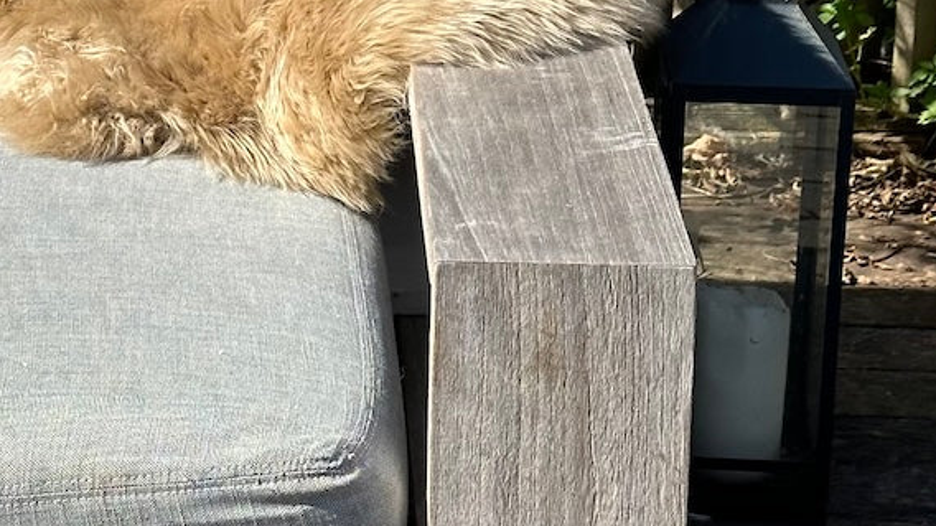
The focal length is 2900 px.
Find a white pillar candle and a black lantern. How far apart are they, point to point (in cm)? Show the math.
White pillar candle: at (740, 370), depth ≈ 229.4 cm
Black lantern: at (758, 228), depth ≈ 232.2 cm
Difference across the image ≈ 11.3 cm
Depth difference = 232.2 − 229.4 = 2.8 cm
Distance = √(difference across the image² + depth difference²) = √(11.3² + 2.8²) = 11.6 cm
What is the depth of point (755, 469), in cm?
233.7
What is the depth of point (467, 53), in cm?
197.3
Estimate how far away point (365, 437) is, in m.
1.75
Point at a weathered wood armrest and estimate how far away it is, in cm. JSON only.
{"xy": [554, 375], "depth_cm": 172.8}
